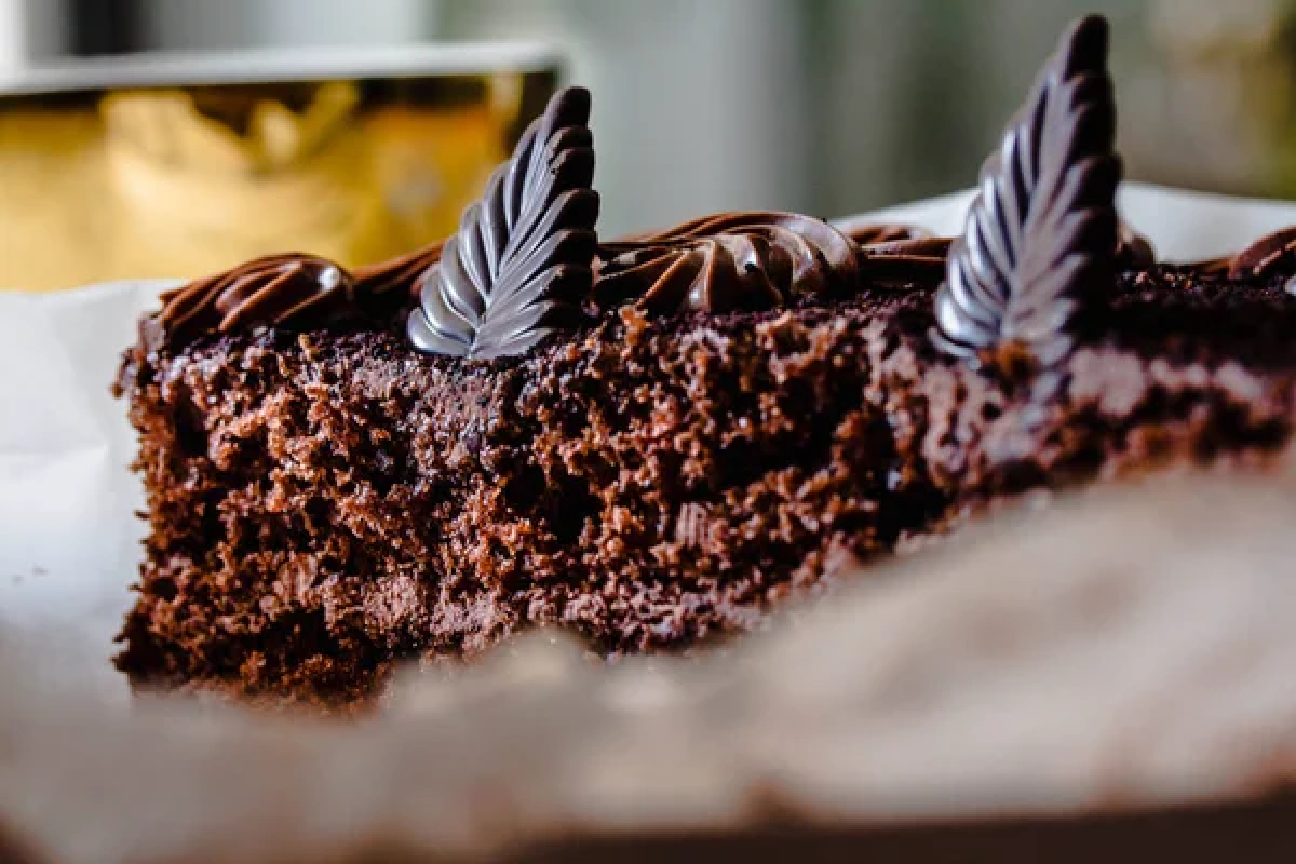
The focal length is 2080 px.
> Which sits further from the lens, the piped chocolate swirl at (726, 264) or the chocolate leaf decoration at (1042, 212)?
Comparing the piped chocolate swirl at (726, 264) and the chocolate leaf decoration at (1042, 212), the more distant object is the piped chocolate swirl.
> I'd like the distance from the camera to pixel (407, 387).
In camera coordinates, pixel (407, 387) has a depth of 27.0 cm.
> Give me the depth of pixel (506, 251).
Pixel (506, 251) is at a depth of 26.4 cm.
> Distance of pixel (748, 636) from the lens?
Measured from the camera, pixel (748, 636) is 24.3 cm away.
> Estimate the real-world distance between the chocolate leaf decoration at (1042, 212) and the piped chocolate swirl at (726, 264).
In the real scene, the chocolate leaf decoration at (1042, 212) and the piped chocolate swirl at (726, 264) are separated by 4.7 cm, point to point.
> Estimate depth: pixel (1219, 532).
Pixel (1219, 532) sits 19.2 cm from the camera.
